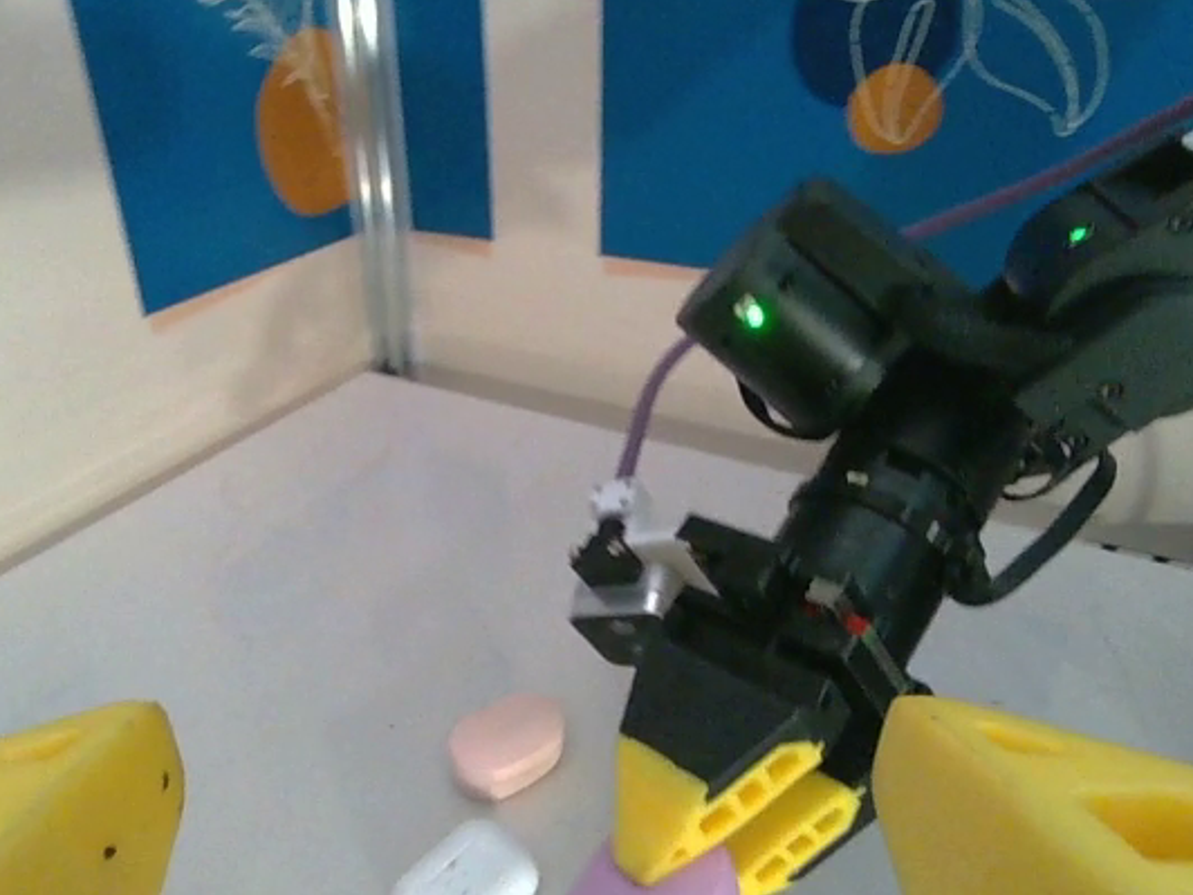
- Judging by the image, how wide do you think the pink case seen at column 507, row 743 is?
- Roughly 58 mm
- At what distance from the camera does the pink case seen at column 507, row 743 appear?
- Roughly 426 mm
